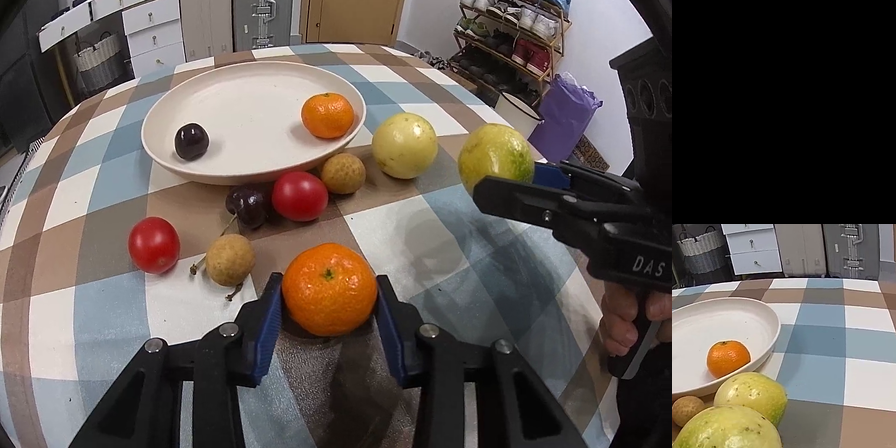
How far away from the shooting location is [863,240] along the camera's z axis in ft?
5.112

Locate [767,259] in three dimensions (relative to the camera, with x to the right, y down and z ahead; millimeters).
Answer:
(-99, -581, 1825)

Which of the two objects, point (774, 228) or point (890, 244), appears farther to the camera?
point (890, 244)

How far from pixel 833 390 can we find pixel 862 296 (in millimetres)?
219

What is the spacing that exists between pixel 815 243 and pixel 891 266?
0.956m

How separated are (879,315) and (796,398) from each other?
19.1cm

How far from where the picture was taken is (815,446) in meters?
0.165

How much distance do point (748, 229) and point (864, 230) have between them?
2.620 feet

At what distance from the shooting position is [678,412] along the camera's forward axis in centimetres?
17.4

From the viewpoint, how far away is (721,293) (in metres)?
0.452

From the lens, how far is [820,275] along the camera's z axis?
5.880ft

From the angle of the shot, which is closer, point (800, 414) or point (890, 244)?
point (800, 414)

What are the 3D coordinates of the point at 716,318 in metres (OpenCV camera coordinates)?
(-0.095, -0.027, 0.348)

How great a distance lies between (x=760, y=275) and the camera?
1955 mm

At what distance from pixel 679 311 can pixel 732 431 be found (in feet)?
1.011

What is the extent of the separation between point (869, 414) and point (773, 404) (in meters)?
0.084

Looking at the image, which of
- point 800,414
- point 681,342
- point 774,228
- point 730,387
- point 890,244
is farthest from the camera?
point 890,244

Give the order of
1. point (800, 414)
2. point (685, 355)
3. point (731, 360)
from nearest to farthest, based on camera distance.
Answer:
point (800, 414) → point (731, 360) → point (685, 355)

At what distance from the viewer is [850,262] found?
165.7 cm

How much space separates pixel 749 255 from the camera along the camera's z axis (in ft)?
6.018

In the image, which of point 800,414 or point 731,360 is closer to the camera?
point 800,414

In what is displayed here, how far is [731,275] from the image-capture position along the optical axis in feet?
6.791

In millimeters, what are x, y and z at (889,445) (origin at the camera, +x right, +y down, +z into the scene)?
(82, 74, 160)
